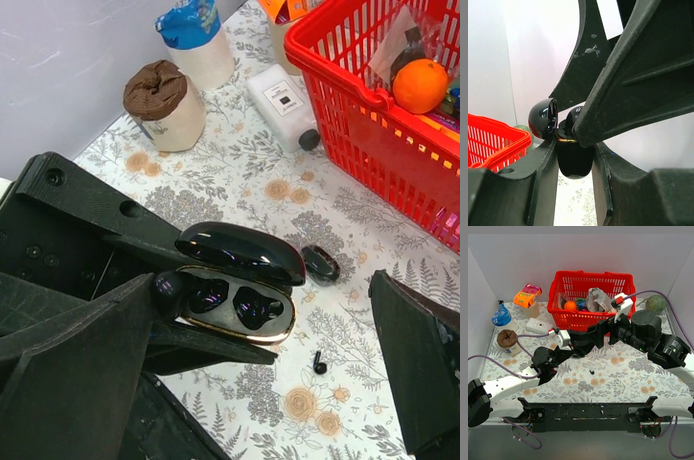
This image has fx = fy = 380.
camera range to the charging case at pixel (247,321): 0.148 m
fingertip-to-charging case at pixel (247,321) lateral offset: 0.006 m left
